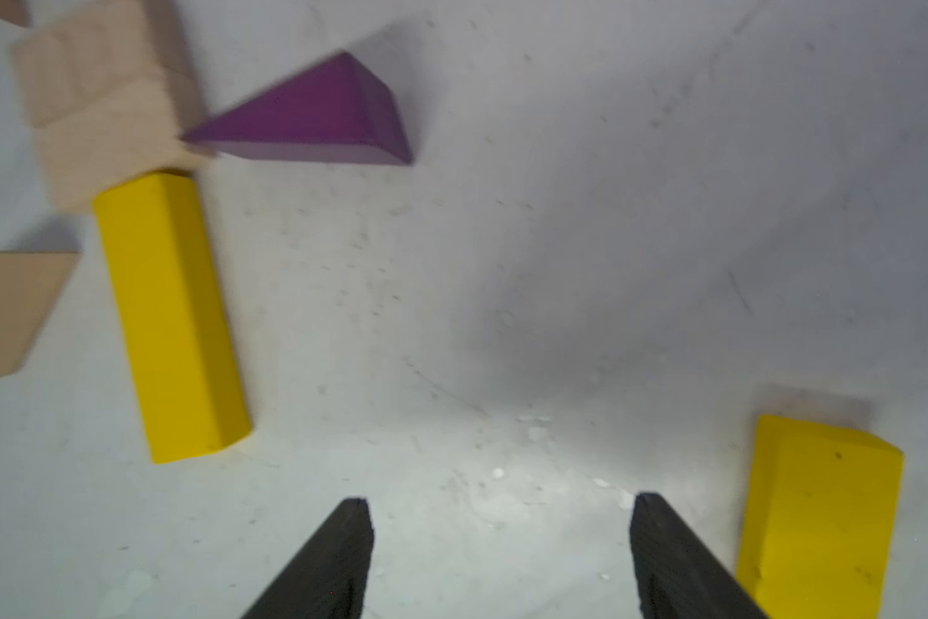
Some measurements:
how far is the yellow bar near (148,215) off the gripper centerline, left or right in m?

left: 0.123

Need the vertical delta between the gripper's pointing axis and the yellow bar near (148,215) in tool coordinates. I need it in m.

up: 0.039

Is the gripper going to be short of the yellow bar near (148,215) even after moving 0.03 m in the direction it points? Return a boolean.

true

